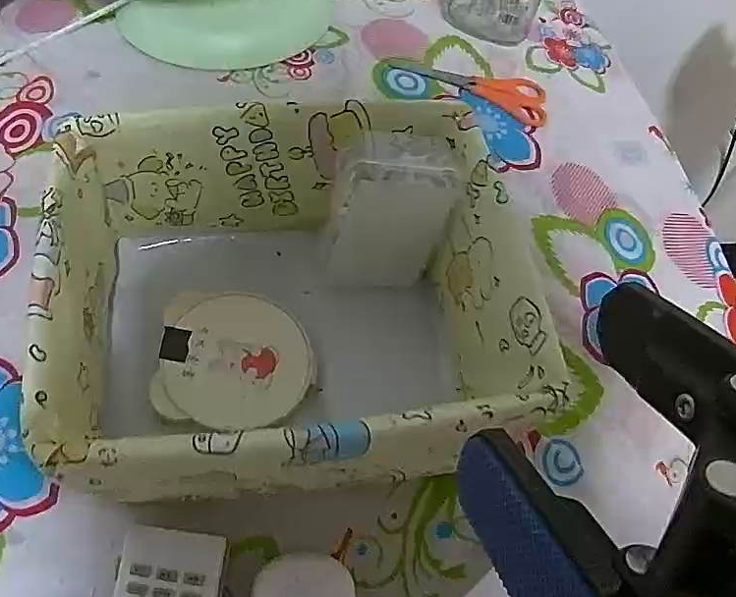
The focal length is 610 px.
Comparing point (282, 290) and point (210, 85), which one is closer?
point (282, 290)

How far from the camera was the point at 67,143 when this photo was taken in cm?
23.2

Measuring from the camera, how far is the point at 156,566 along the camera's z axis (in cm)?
22.9

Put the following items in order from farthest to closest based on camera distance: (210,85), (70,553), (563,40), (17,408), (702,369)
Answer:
1. (563,40)
2. (210,85)
3. (17,408)
4. (70,553)
5. (702,369)

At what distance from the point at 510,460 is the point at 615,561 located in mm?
32

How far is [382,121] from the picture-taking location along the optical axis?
0.914ft

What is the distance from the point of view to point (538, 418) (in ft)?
0.721

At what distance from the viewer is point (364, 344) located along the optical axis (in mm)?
313

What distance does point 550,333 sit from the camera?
0.759 feet

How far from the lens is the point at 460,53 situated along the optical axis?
462 mm

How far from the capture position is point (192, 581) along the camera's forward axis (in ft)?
0.744

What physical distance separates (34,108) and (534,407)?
0.369 meters

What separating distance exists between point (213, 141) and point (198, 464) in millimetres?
150

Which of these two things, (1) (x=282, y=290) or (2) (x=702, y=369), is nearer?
(2) (x=702, y=369)

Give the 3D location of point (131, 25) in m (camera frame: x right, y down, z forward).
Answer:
(-0.174, -0.211, 0.402)

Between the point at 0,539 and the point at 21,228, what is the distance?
0.184 m

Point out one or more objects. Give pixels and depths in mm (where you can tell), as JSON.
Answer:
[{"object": "clear plastic case", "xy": [391, 208]}, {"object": "yellow-green fabric box", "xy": [298, 459], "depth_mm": 194}, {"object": "round beige disc", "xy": [239, 370], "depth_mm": 282}]

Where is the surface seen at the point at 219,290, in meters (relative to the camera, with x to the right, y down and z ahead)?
(-0.078, -0.004, 0.311)
